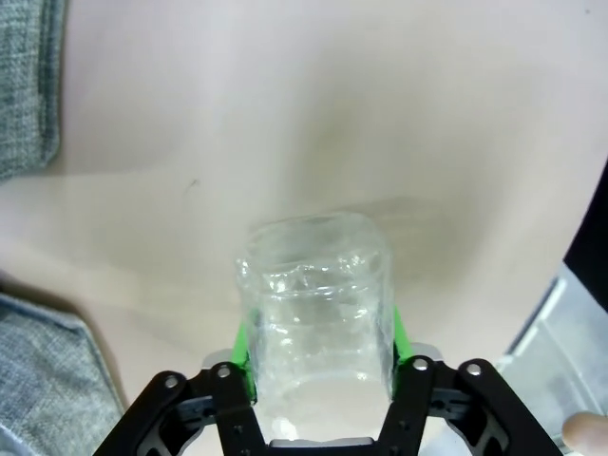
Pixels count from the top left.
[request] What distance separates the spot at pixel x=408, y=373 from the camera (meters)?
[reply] Roughly 0.095 m
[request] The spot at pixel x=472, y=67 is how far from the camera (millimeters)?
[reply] Roughly 114 mm
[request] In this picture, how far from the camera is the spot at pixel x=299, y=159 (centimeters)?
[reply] Roughly 13.3 cm
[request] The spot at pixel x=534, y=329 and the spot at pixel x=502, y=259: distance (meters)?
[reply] Roughly 1.878 m
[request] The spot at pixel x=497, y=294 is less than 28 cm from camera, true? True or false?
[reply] True
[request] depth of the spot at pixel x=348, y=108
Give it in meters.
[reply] Roughly 0.124 m
